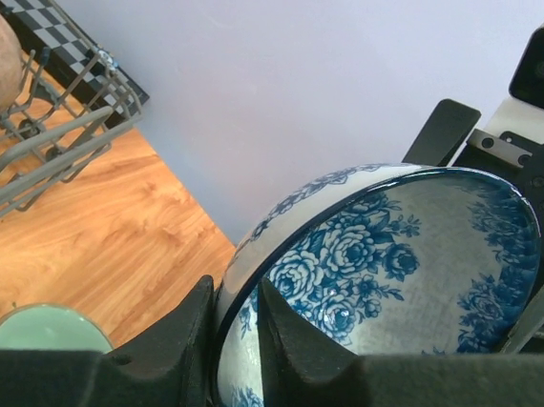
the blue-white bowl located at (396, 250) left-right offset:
right by 6.7 cm
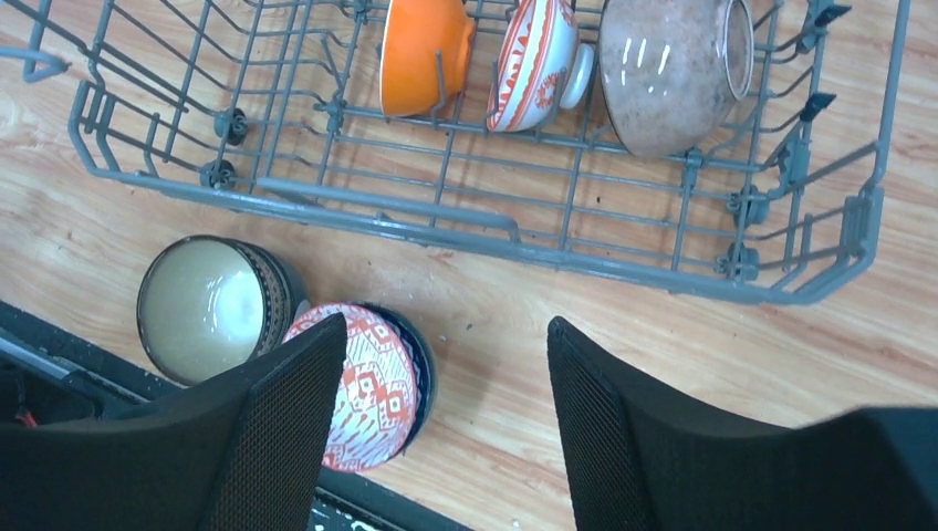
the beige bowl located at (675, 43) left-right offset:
right by 13.0 cm
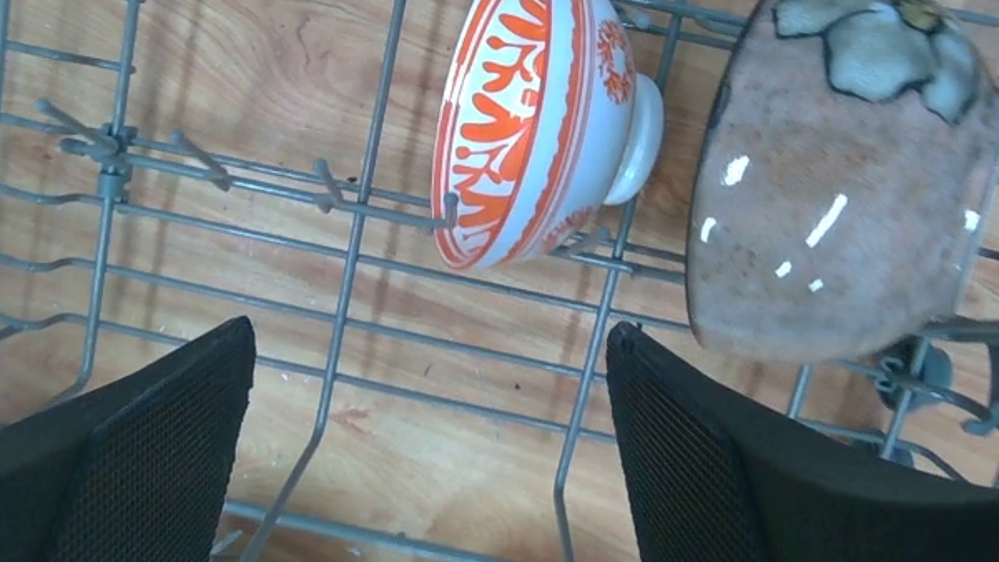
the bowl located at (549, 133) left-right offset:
right by 3.2 cm
